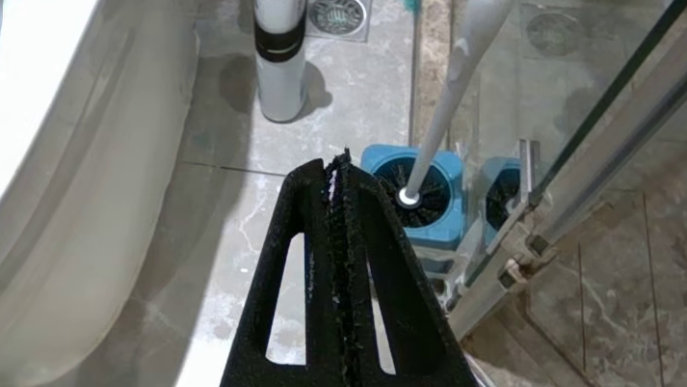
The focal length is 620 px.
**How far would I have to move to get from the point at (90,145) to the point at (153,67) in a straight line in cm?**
25.3 centimetres or so.

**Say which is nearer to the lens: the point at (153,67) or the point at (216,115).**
The point at (153,67).

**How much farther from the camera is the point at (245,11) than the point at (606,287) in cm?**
15.7 centimetres farther.

